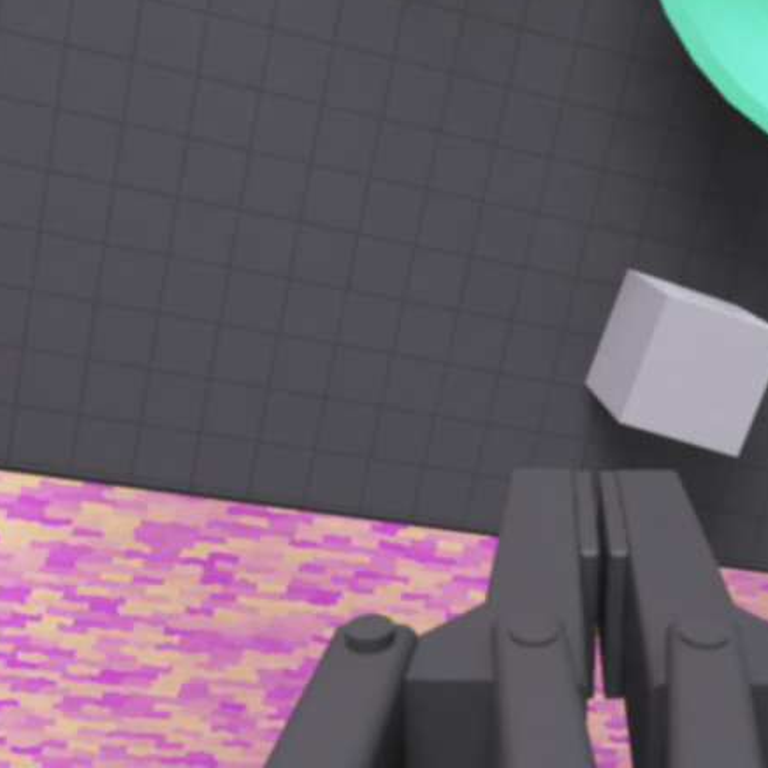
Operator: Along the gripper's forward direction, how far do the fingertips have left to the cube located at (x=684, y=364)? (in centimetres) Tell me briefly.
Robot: Still 4.5 centimeters.
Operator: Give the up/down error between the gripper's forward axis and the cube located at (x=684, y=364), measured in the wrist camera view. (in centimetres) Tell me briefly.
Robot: Target offset 1.0 centimeters up.
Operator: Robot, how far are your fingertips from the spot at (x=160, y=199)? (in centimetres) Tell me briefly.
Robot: It measures 9.6 centimeters.
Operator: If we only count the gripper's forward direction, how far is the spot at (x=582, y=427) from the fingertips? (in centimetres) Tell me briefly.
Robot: Approximately 6.5 centimeters.
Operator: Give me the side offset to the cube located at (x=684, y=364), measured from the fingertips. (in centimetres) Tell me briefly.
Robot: About 1.8 centimeters right.
